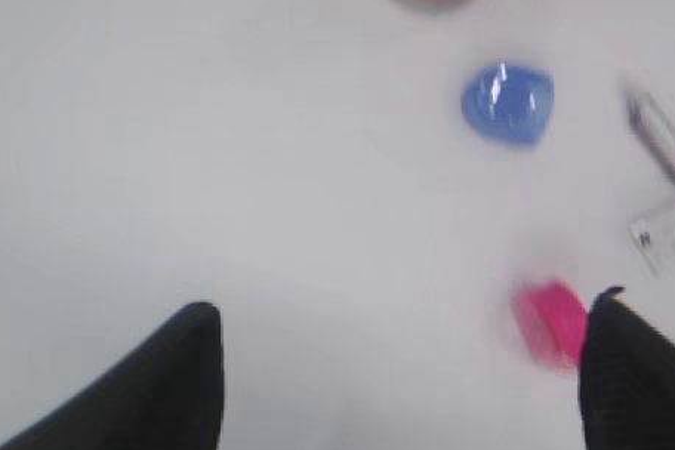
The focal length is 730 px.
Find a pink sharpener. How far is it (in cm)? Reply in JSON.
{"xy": [548, 323], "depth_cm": 29.0}
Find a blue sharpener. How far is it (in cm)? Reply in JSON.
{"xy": [508, 104], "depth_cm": 32.5}
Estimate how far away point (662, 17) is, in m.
0.367
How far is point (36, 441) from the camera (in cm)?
7.8
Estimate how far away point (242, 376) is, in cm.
29.8
